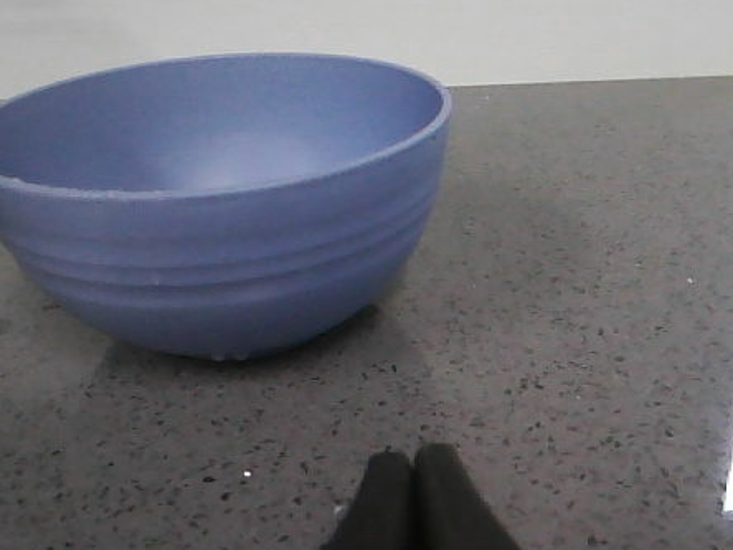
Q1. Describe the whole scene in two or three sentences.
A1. A blue bowl with horizontal ridges around its outside sits on a speckled grey-brown countertop, with its left side slightly cut off by the frame. A pale wall runs along the top of the view. The dark tips of the gripper show at the bottom edge, and a bright reflection appears at the lower right.

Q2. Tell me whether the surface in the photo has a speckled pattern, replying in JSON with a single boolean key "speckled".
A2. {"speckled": true}

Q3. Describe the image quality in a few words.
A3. Slightly soft and grainy

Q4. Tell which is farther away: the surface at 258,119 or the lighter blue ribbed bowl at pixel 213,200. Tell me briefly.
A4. Farther: the surface at 258,119

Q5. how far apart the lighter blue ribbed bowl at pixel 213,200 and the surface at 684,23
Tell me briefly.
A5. Best guess: 45.8 centimetres.

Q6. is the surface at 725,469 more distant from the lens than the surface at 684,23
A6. No.

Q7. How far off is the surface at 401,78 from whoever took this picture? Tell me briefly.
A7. Looks like 28.3 centimetres.

